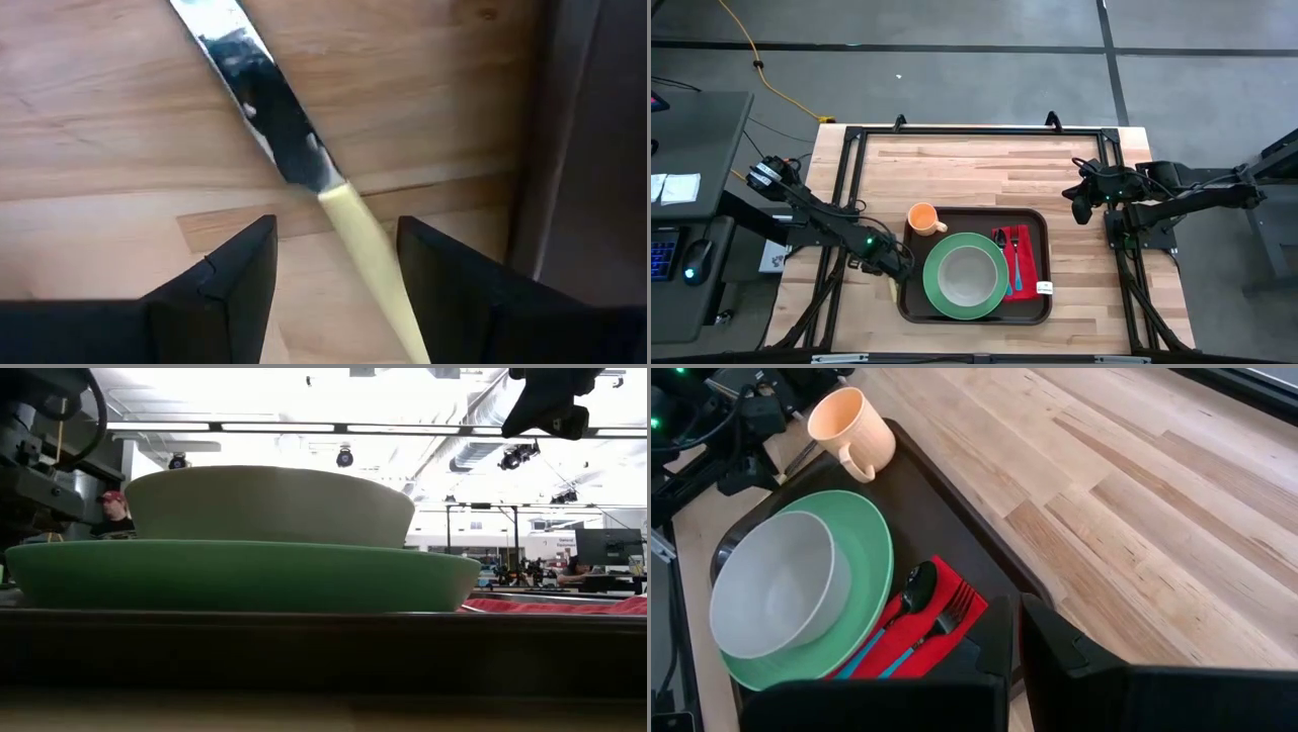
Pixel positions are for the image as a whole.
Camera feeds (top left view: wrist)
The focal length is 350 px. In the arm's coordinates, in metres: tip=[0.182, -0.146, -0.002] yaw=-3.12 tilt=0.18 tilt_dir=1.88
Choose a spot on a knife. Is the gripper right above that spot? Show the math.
Knife: at (285, 153)
Going straight down, the gripper lands at: (342, 234)
Offset right in the picture ≈ -0.016 m
Offset up in the picture ≈ 0.028 m
Picture right, in the arm's axes = (cos(yaw), sin(yaw)) = (cos(-3.12), sin(-3.12)) = (-1.000, -0.022)
Picture up, in the arm's axes = (-sin(yaw), cos(yaw)) = (0.022, -1.000)
Move = offset right × picture right + offset up × picture up = -0.016 × (-1.000, -0.022) + 0.028 × (0.022, -1.000) = (0.017, -0.028) m
New position = tip + move = (0.182, -0.146) + (0.017, -0.028) = (0.199, -0.174) m
Length of the move = √(0.017² + (-0.028)²) = 0.033 m
Lined up (within 0.02 m)? 0.033 ≥ 0.02, so no
